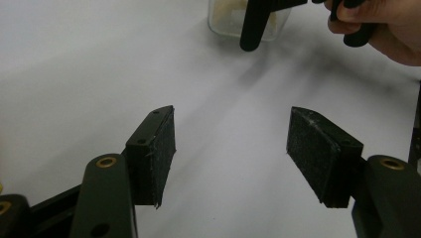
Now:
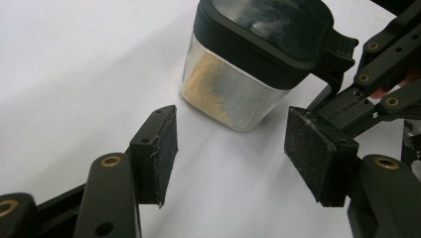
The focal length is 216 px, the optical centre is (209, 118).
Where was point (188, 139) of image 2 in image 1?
[209, 104]
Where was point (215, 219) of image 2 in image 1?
[229, 171]
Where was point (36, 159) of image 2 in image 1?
[82, 103]
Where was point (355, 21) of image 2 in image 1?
hidden
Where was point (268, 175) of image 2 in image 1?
[278, 143]
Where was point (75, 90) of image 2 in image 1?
[116, 54]
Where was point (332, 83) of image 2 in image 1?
moved
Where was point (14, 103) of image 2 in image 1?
[67, 58]
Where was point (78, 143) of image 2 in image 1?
[117, 95]
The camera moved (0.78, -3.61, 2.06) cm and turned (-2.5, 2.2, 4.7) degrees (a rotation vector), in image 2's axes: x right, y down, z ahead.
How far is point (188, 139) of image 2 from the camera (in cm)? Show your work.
Same point in image 1: (209, 104)
Lens distortion: small
Without the rotation = (209, 104) rotated by (2.5, -2.2, -4.7) degrees = (199, 95)
Shift in y = 95 − 139 = -44 px
Pixels from centre = 95 − 118 = -23 px
Depth = (focal length × move down − pixels from centre × move ahead) ÷ shift = (216 × (-3.61) − (-23) × 2.06) ÷ (-44) = (-779.76 − (-47.38)) ÷ (-44) = -732.38 ÷ (-44) = 16.6 cm
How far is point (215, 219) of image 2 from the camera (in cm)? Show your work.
Same point in image 1: (229, 171)
Lens distortion: small
Without the rotation = (229, 171) rotated by (2.5, -2.2, -4.7) degrees = (224, 160)
Shift in y = 160 − 219 = -59 px
Pixels from centre = 160 − 118 = 42 px
Depth = (focal length × move down − pixels from centre × move ahead) ÷ shift = (216 × (-3.61) − 42 × 2.06) ÷ (-59) = (-779.76 − 86.52) ÷ (-59) = -866.28 ÷ (-59) = 14.7 cm
